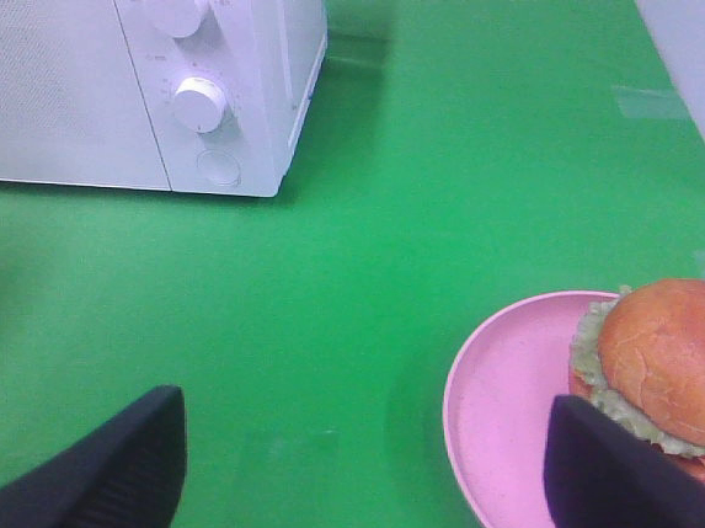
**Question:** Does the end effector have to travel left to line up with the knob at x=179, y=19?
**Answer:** yep

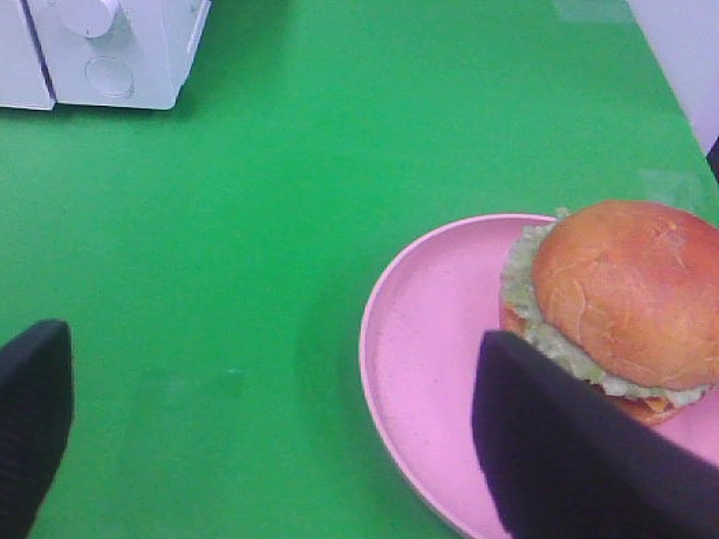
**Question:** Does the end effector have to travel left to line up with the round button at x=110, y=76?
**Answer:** yep

